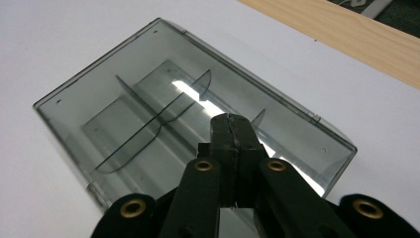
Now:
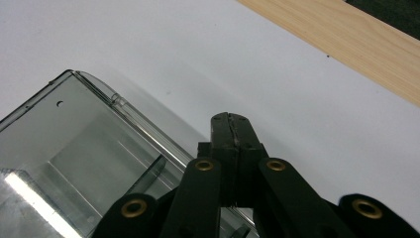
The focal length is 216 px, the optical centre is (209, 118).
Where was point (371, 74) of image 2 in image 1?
[357, 58]
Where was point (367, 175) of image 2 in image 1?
[338, 120]
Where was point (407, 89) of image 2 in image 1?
[389, 69]
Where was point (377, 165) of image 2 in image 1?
[348, 113]
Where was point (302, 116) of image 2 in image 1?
[290, 80]
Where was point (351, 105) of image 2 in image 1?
[330, 73]
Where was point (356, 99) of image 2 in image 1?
[335, 69]
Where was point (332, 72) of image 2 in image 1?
[317, 51]
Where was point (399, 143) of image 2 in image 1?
[368, 99]
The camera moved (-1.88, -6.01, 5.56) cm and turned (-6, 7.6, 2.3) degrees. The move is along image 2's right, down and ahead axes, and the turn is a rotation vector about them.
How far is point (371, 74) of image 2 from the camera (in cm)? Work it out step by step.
Same point in image 1: (357, 58)
Lens distortion: small
Corrected for the turn = (357, 58) rotated by (6, -7.6, -2.3) degrees = (320, 33)
Shift in x = 320 - 371 = -51 px
Pixels from centre = 320 - 209 = 111 px
Depth = (focal length * move right - pixels from centre * move ahead) / shift = (216 * (-1.88) - 111 * 5.56) / (-51) = (-406.08 - 617.16) / (-51) = -1023.24 / (-51) = 20.1 cm
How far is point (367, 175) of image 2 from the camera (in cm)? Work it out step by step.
Same point in image 1: (338, 120)
Lens distortion: small
Corrected for the turn = (338, 120) rotated by (6, -7.6, -2.3) degrees = (302, 94)
Shift in y = 94 - 175 = -81 px
Pixels from centre = 94 - 118 = -24 px
Depth = (focal length * move down - pixels from centre * move ahead) / shift = (216 * (-6.01) - (-24) * 5.56) / (-81) = (-1298.16 - (-133.44)) / (-81) = -1164.72 / (-81) = 14.4 cm
